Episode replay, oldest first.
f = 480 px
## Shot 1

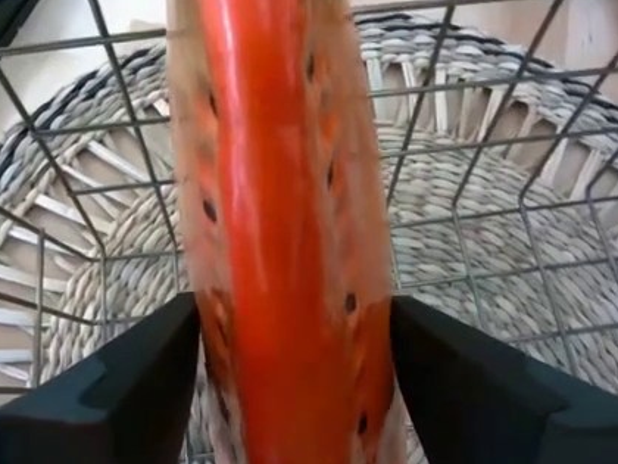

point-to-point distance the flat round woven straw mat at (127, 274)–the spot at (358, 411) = 0.133 m
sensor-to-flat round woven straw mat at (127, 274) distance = 0.186 m
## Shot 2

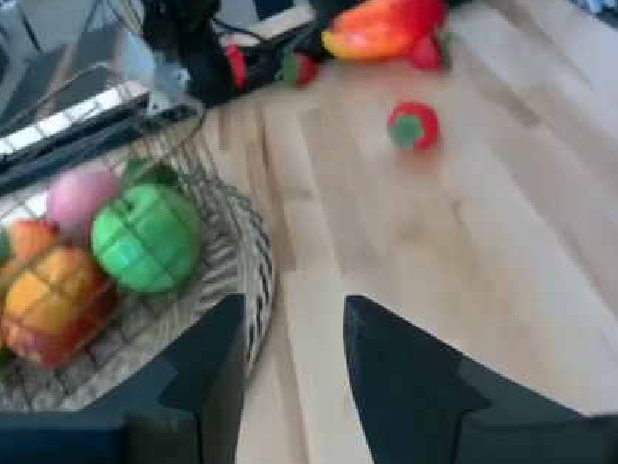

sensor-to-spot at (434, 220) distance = 0.355 m
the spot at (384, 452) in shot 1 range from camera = 0.092 m
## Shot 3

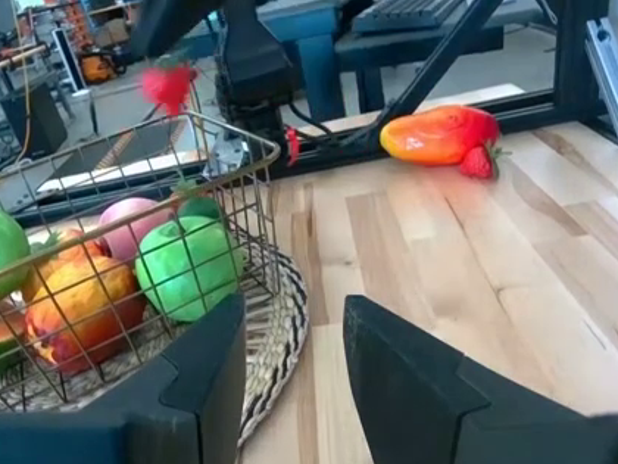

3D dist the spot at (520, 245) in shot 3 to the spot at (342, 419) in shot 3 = 0.212 m
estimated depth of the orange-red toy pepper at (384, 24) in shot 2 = 0.471 m
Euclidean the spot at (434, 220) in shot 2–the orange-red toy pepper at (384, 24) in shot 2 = 0.225 m
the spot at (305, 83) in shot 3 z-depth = 0.974 m
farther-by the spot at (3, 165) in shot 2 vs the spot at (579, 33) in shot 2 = 0.175 m
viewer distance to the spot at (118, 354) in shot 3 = 0.354 m
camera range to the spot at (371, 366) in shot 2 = 0.088 m
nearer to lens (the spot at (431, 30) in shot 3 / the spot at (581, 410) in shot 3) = The spot at (581, 410) in shot 3
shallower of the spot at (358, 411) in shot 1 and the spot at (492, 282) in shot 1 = The spot at (358, 411) in shot 1
